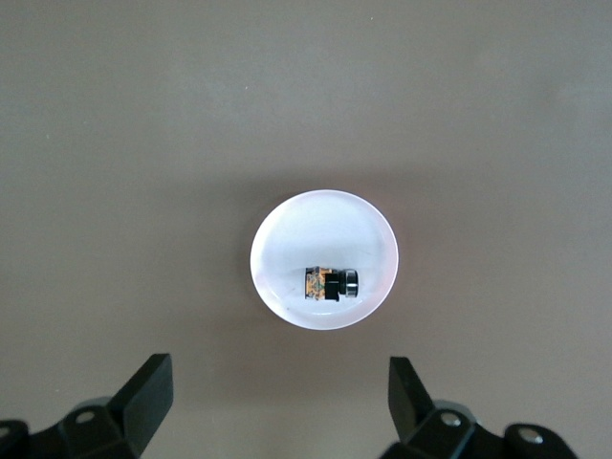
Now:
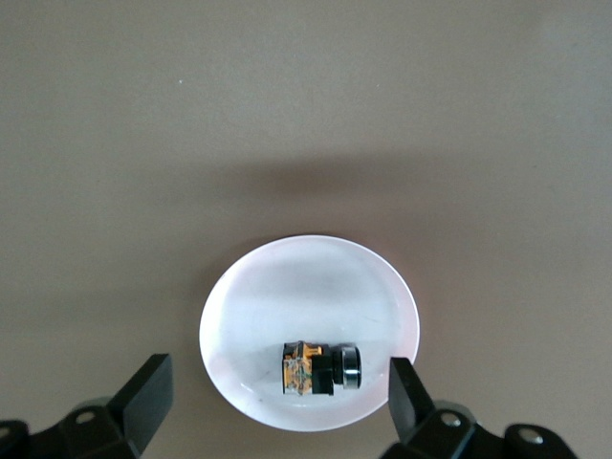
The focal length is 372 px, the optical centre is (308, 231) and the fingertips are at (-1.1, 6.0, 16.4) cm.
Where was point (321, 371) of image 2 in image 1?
[331, 282]
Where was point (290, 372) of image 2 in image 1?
[310, 283]
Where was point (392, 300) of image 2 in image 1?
[381, 240]
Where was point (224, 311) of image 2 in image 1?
[265, 243]
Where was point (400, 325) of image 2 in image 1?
[385, 257]
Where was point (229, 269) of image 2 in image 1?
[271, 212]
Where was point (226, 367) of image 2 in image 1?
[266, 283]
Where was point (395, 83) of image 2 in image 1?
[385, 92]
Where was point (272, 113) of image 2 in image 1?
[304, 109]
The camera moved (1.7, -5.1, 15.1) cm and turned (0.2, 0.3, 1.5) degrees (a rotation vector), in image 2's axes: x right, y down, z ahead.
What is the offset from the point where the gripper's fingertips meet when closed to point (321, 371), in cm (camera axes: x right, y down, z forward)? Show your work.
In image 1: (331, 282)
Lens distortion: small
Corrected for the turn = (331, 282) rotated by (-0.2, -0.3, -1.5) degrees = (330, 283)
Disparity in y = 283 - 371 = -88 px
Pixels from centre = 283 - 231 = 52 px
Depth = (focal length · move down - pixels from centre · move ahead) / disparity = (372 · (-5.1) - 52 · 15.1) / (-88) = (-1897.2 - 785.2) / (-88) = -2682.4 / (-88) = 30.5 cm
Right of the camera = (x - centre x) · depth / focal length = (321 - 308) · 30.5 / 372 = 1.1 cm
Down from the camera = (y - centre y) · depth / focal length = (371 - 231) · 30.5 / 372 = 11.5 cm
From the fingertips = (right, down, depth) - fingertips = (1.1, 11.5, 30.5) - (-1.1, 6.0, 16.4) = (2.2, 5.5, 14.1) cm
Is that point where the fingertips would close? no
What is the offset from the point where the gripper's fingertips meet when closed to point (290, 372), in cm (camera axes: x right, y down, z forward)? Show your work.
In image 1: (310, 283)
Lens distortion: small
Corrected for the turn = (310, 283) rotated by (-0.2, -0.3, -1.5) degrees = (309, 284)
Disparity in y = 284 - 372 = -88 px
Pixels from centre = 284 - 231 = 53 px
Depth = (focal length · move down - pixels from centre · move ahead) / disparity = (372 · (-5.1) - 53 · 15.1) / (-88) = (-1897.2 - 800.3) / (-88) = -2697.5 / (-88) = 30.7 cm
Right of the camera ≈ -1.5 cm
Down from the camera ≈ 11.8 cm
From the fingertips = (right, down, depth) - fingertips = (-1.5, 11.8, 30.7) - (-1.1, 6.0, 16.4) = (-0.4, 5.8, 14.3) cm
Is that point where the fingertips would close? no
